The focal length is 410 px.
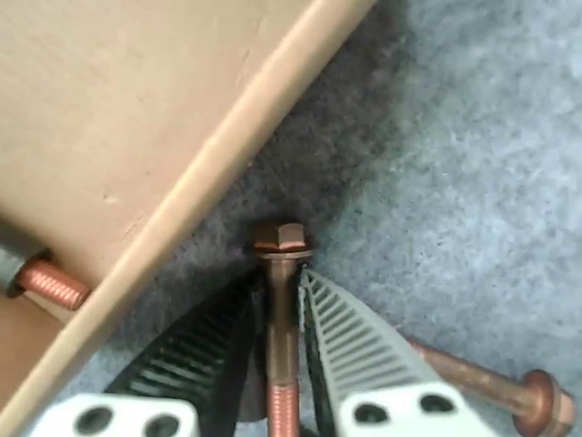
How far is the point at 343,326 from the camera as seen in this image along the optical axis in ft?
0.322

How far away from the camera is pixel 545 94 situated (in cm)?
10.8

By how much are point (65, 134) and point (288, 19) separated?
0.073 m

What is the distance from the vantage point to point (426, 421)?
7.1 cm

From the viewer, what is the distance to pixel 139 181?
124mm

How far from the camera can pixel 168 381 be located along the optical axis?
0.083 meters

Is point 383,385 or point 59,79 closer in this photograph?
point 383,385

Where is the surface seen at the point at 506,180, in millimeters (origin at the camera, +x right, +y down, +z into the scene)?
(60, -11, 115)

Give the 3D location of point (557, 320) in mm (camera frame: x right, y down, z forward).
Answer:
(81, 31, 124)

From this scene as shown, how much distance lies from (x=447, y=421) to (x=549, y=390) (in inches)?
2.86

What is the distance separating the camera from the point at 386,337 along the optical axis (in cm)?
9.3

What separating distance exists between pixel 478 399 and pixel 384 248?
55 mm

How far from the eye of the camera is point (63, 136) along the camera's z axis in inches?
4.85

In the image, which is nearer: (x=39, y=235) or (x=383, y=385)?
(x=383, y=385)

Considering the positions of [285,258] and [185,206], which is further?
[285,258]

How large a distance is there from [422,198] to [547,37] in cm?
5.1

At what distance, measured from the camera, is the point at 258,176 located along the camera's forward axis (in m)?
0.122
